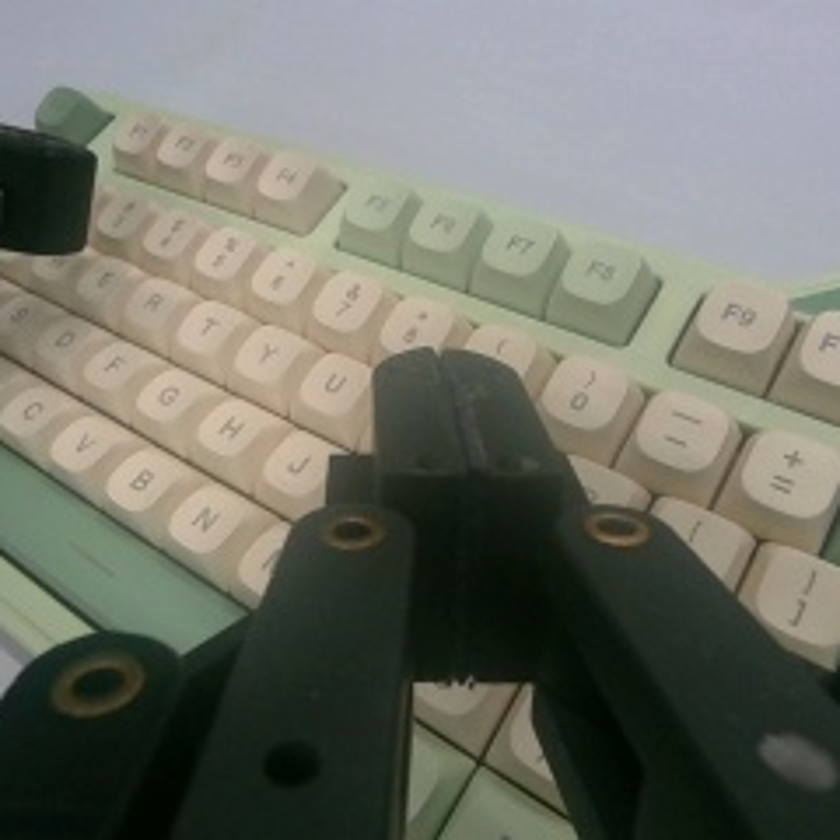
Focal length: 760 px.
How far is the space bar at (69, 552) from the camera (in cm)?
14.9
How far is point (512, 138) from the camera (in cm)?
24.7
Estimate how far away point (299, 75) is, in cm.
29.3
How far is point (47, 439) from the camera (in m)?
0.17
